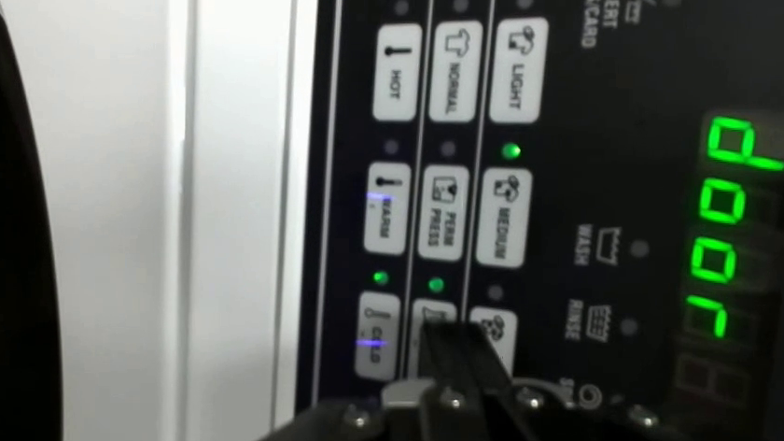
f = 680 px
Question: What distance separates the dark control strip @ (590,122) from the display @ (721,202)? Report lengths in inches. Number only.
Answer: 1.4

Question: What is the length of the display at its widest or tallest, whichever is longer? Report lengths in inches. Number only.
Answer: 2.6

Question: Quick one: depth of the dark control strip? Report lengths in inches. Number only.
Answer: 6.5

